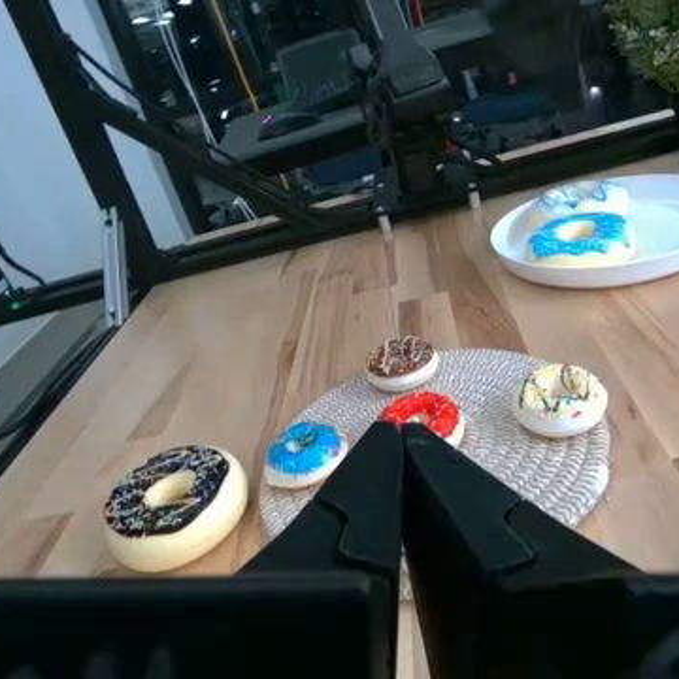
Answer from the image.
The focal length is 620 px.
Query: Putting the red donut located at column 430, row 408 and the blue donut located at column 547, row 244 in a lunchbox without changing their sideways order in the image, on which side does the red donut located at column 430, row 408 end up: left or right?
[a] left
[b] right
Result: [a] left
Query: With pixel x growing to the right, is the x of the blue donut located at column 547, row 244 minus the x of the red donut located at column 430, row 408 positive or negative?
[a] positive
[b] negative
Result: [a] positive
Query: With y pointing up, when moving the mouse from the red donut located at column 430, row 408 to the blue donut located at column 547, row 244, is the vertical offset negative or positive?
[a] negative
[b] positive
Result: [b] positive
Query: Turn the image a quarter turn counterclockwise. Which of the blue donut located at column 547, row 244 or the red donut located at column 430, row 408 would then be further left?
[a] the blue donut
[b] the red donut
Result: [a] the blue donut
